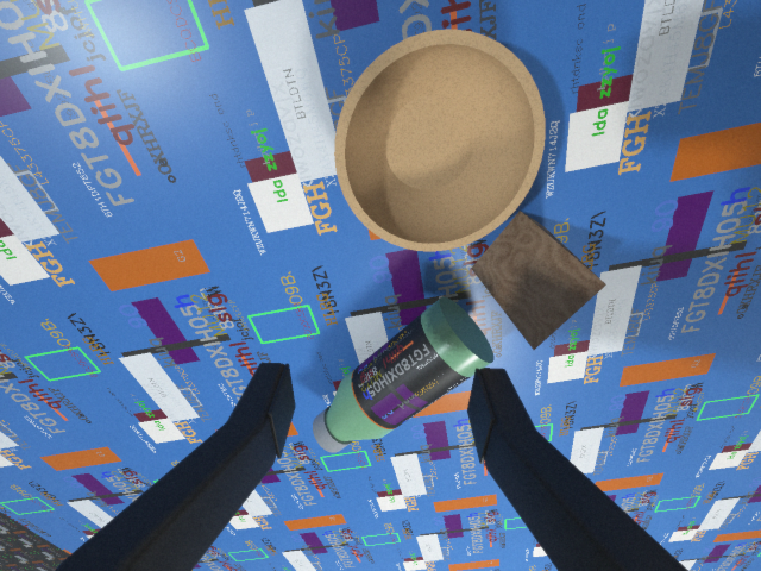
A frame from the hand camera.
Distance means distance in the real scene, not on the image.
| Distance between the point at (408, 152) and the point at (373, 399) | 140 mm |
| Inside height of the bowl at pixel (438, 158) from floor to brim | 27 mm |
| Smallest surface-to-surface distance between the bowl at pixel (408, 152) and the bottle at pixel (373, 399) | 40 mm |
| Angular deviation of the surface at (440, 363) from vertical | 67° |
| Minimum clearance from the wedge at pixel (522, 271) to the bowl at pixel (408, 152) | 27 mm |
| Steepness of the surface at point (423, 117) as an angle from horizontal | 0° |
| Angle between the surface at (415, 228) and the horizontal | 64° |
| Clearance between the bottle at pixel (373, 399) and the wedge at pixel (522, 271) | 23 mm |
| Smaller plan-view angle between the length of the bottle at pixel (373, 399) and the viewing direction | 45° |
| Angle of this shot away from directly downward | 33° |
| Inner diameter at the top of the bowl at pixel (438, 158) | 79 mm |
